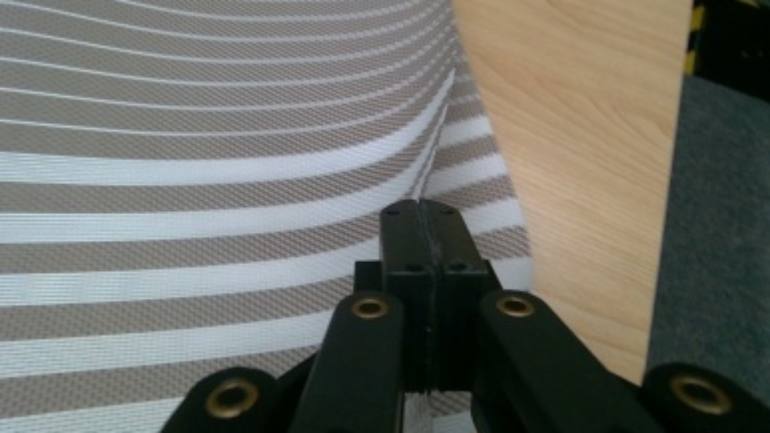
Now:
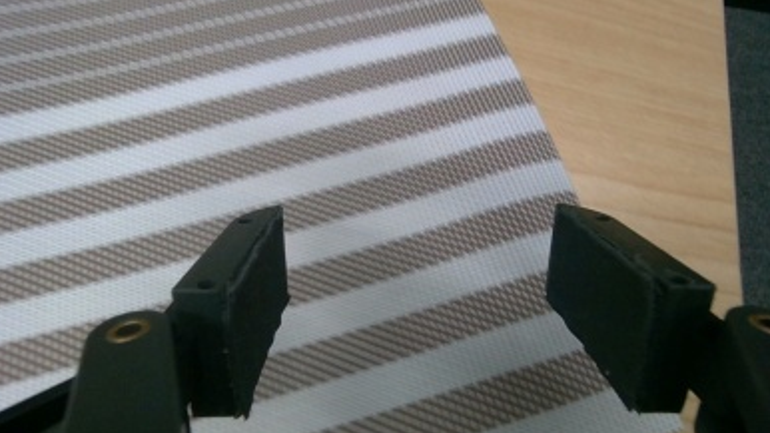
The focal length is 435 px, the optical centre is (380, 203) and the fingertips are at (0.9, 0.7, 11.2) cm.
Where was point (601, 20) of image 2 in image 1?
[573, 153]
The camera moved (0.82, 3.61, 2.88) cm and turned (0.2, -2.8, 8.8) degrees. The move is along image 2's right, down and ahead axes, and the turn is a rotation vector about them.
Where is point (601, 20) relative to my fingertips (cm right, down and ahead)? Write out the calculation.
Same point in image 1: (573, 153)
Lens distortion: small
With the camera's turn undone = (573, 153) rotated by (-0.2, 2.8, -8.8) degrees = (589, 122)
Parallax in y = 122 - 20 = 102 px
Pixels from centre = 122 - 203 = -81 px
Depth = (focal length · move down - pixels from centre · move ahead) / parallax = (435 · 3.61 - (-81) · 2.88) / 102 = (1570.35 - (-233.28)) / 102 = 1803.63 / 102 = 17.7 cm
Right of the camera = (x - centre x) · depth / focal length = (601 - 380) · 17.7 / 435 = 9.0 cm
Down from the camera = (y - centre y) · depth / focal length = (20 - 203) · 17.7 / 435 = -7.4 cm
Offset = (right, down, depth) - fingertips = (9.0, -7.4, 17.7) - (0.9, 0.7, 11.2) = (8.1, -8.1, 6.5) cm
Between the fingers? no
